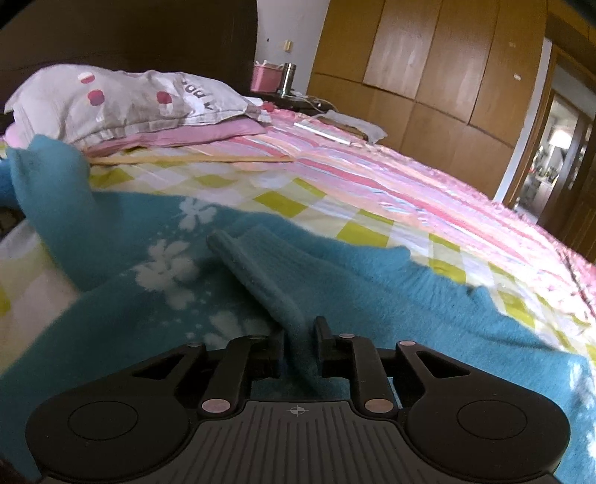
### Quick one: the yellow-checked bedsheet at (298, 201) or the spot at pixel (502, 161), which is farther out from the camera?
the spot at pixel (502, 161)

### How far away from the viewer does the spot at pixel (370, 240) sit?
31.8 centimetres

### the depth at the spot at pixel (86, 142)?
31.2 centimetres

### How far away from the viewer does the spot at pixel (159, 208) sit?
24.0 centimetres

